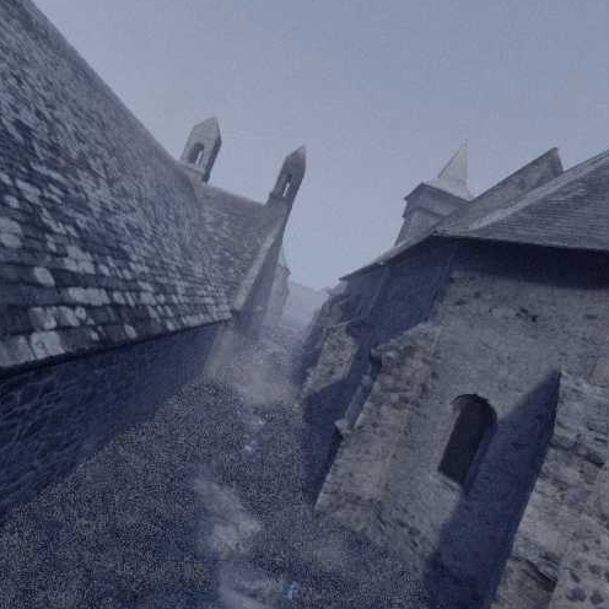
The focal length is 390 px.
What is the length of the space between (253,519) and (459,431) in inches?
182

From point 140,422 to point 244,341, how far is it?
1431cm

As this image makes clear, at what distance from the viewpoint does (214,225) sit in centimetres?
2047

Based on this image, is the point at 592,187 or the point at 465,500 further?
the point at 592,187

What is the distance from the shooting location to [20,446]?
4.80m

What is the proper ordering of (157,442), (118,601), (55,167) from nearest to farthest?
1. (118,601)
2. (55,167)
3. (157,442)

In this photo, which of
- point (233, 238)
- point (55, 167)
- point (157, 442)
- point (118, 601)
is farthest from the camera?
point (233, 238)

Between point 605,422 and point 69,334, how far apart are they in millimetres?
8075

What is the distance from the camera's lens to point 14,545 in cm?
481

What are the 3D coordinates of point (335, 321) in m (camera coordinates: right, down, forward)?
(1.49, 0.79, 20.09)

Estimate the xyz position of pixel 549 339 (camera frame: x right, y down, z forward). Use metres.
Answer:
(4.59, 0.64, 7.90)

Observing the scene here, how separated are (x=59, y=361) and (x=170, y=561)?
134 inches

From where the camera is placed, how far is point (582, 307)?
7.66 m

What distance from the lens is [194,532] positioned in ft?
22.3

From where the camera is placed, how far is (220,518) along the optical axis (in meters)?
7.66

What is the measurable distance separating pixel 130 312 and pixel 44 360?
277cm

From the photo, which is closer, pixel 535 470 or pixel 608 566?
pixel 535 470

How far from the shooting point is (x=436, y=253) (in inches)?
444

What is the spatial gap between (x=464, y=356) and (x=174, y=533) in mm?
6665

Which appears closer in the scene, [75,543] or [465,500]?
[75,543]

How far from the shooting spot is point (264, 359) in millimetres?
26378

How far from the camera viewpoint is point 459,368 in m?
8.96

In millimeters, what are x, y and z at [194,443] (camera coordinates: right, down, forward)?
(-2676, 3326, 9409)
